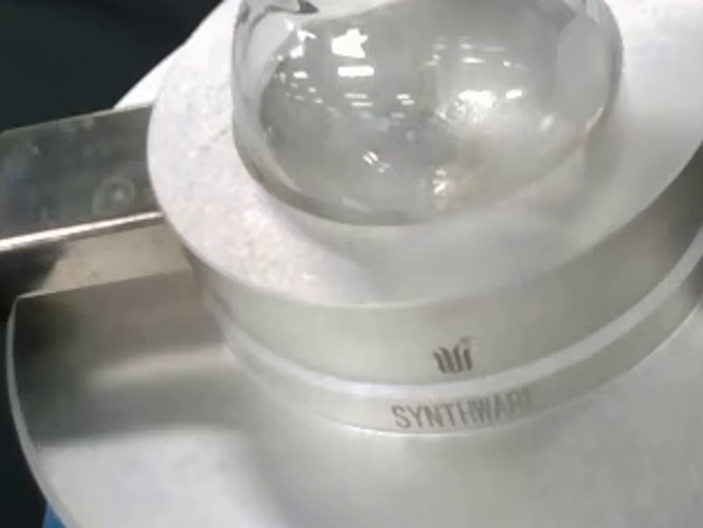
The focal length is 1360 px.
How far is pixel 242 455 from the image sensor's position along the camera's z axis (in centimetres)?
19.4

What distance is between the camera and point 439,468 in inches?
7.27

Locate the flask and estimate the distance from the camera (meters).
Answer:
(430, 54), 0.172 meters

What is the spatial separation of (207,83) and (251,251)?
3.6cm

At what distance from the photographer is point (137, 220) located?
19.7cm

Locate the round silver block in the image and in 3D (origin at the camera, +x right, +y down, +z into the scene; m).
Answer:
(486, 459), at (0.018, 0.026, 0.184)

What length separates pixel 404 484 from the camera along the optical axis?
18.4cm

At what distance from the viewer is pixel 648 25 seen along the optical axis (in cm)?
18.8

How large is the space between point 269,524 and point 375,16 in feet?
0.227

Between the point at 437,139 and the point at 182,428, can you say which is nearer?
the point at 437,139

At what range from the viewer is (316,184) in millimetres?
181

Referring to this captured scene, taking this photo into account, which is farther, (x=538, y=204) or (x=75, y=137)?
(x=75, y=137)

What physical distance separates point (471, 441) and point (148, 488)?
0.153 feet

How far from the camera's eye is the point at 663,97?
0.179 m

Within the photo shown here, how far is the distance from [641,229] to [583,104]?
1.8 cm

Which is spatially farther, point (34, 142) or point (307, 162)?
point (34, 142)

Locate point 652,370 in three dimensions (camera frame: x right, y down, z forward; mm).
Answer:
(41, 14, 186)

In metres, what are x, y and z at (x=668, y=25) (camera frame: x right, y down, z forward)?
(0.042, -0.032, 0.187)

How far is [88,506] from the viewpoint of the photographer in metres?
0.194
